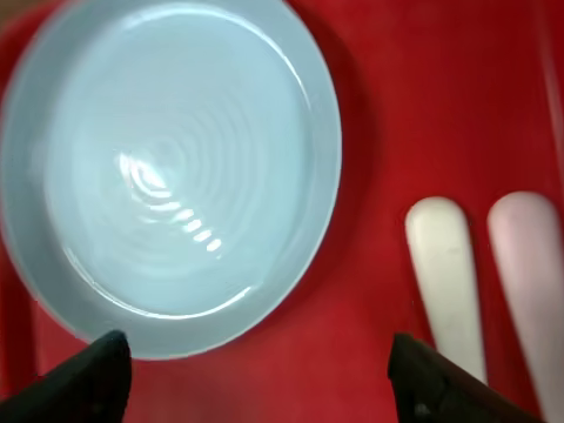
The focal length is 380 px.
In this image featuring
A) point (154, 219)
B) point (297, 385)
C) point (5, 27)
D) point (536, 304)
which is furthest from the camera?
point (5, 27)

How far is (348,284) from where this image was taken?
0.568 ft

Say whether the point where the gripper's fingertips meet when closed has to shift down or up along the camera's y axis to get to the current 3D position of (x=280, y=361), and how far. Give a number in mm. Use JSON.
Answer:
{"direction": "down", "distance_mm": 36}

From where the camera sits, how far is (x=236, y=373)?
0.19m

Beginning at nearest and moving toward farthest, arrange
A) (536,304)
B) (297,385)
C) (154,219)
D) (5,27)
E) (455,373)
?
(455,373) → (536,304) → (297,385) → (154,219) → (5,27)

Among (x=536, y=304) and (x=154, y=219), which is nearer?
(x=536, y=304)

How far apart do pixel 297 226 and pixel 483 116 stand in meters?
0.09

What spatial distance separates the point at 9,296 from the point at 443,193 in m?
0.24

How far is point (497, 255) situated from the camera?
0.15 m

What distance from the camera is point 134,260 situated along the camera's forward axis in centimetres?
20.2

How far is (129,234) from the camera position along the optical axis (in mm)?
203

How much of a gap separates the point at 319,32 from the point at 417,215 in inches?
3.79

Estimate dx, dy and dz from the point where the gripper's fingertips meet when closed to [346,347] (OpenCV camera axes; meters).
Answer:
(0.034, 0.026, 0.078)

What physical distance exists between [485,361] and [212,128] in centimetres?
15.9

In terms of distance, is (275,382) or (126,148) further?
(126,148)

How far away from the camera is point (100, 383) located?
7.5cm

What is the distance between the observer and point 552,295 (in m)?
0.15

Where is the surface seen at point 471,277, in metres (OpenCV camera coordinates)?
(0.075, 0.026, 0.155)

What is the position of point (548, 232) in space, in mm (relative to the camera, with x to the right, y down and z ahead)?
(101, 8, 149)

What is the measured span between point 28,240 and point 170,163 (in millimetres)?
91

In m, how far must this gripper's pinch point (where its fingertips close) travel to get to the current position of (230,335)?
0.09

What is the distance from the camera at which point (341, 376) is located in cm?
17.3

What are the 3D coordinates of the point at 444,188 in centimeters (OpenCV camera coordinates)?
(6.8, -1.0, 16.4)

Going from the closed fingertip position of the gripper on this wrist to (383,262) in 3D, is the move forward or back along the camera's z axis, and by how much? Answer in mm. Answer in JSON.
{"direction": "forward", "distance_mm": 75}

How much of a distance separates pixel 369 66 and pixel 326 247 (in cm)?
8.4

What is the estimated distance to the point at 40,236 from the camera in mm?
205

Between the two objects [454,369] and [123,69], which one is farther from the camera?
[123,69]
